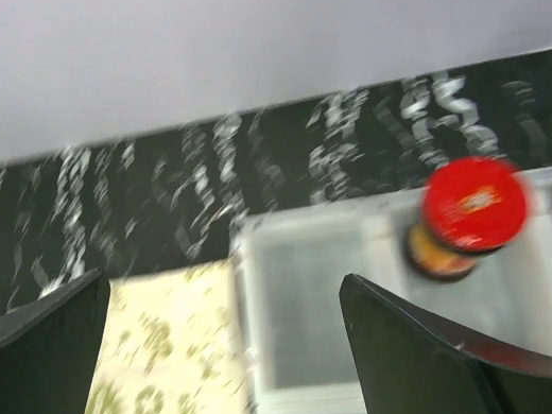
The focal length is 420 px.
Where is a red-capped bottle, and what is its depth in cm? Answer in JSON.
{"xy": [470, 213], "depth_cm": 27.8}
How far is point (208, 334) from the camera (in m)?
0.402
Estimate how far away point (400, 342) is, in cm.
9.6
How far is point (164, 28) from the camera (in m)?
0.391
